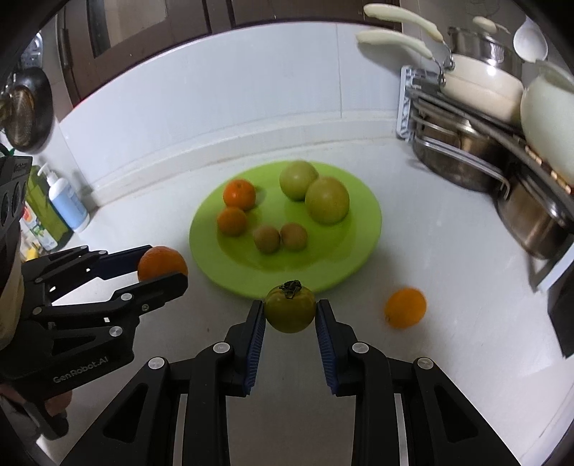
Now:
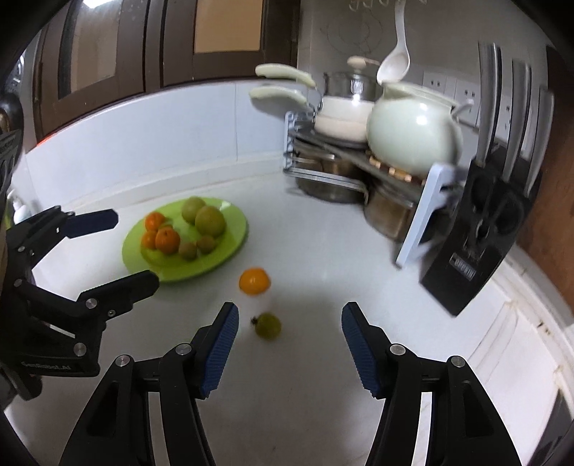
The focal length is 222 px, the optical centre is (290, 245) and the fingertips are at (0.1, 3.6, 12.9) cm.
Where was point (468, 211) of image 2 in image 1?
out of view
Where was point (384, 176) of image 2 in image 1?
[545, 177]
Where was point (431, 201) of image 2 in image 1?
out of view
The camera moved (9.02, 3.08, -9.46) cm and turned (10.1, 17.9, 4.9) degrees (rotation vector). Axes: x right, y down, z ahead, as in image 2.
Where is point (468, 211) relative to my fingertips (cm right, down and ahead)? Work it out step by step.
In image 1: out of view, so can't triangulate
Depth ≈ 19.9 cm
Right of the camera ≈ 21.3 cm
Down from the camera ≈ -4.1 cm
From the fingertips = (right, down, depth) - fingertips = (21.3, -4.1, 19.9) - (0.1, 3.6, 12.9) = (21.2, -7.7, 7.0) cm
Between the fingers? no
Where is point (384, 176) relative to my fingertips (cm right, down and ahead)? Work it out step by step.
In image 1: (545, 177)
Lens distortion: too large to triangulate
Depth ≈ 28.6 cm
Right of the camera ≈ 13.4 cm
Down from the camera ≈ -10.0 cm
From the fingertips = (right, down, depth) - fingertips = (13.4, -10.0, 28.6) - (0.1, 3.6, 12.9) = (13.3, -13.6, 15.7) cm
Between the fingers? no
